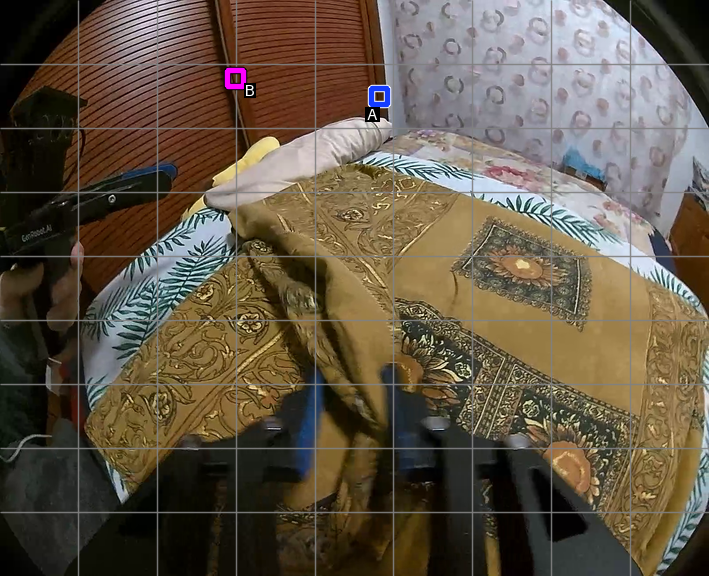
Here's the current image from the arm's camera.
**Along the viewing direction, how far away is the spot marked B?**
About 21.3 inches

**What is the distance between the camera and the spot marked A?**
About 41.6 inches

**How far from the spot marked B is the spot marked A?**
About 30.4 inches

